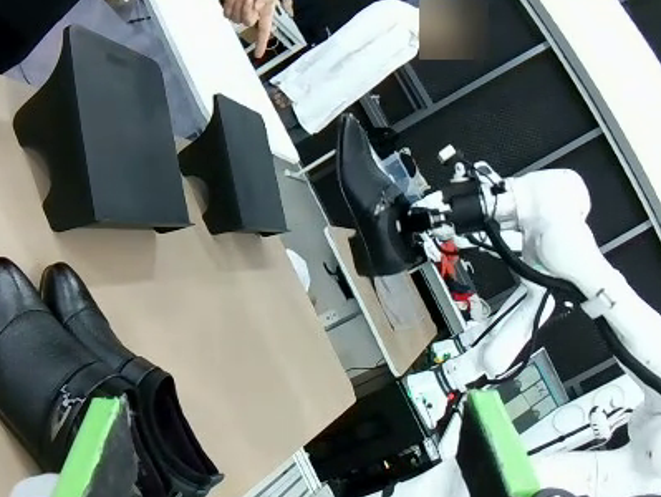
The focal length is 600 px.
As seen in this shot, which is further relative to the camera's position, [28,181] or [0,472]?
[28,181]

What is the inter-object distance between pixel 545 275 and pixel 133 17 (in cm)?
249.2

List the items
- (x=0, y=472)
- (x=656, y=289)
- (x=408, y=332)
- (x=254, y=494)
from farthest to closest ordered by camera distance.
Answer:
(x=656, y=289)
(x=408, y=332)
(x=254, y=494)
(x=0, y=472)

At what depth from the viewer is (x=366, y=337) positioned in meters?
2.31

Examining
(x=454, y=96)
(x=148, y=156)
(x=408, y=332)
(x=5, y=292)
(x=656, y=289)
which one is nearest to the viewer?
(x=5, y=292)

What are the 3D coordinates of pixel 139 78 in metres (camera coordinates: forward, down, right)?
(0.768, -0.232, -0.258)

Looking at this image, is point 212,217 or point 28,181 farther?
point 212,217

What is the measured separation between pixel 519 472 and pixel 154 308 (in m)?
0.68

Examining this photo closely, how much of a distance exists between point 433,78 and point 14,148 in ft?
14.84

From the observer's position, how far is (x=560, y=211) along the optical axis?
2.966ft

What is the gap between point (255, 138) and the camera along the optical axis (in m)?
1.13

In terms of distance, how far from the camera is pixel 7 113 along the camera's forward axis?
64.0 cm

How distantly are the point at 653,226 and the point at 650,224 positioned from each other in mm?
38

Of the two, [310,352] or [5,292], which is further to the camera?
[310,352]

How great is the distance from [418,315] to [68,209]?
2.28 meters

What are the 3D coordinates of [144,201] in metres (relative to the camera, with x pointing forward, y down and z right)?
(0.709, -0.058, -0.226)

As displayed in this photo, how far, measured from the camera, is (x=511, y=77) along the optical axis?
14.968 feet

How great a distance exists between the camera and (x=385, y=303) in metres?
2.35

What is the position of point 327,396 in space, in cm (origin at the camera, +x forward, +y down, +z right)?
(110.3, 27.8, -0.5)

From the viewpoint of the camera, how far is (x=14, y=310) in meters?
0.47

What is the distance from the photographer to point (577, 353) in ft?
13.71

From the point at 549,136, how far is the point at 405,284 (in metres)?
2.36

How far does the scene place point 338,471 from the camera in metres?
2.22
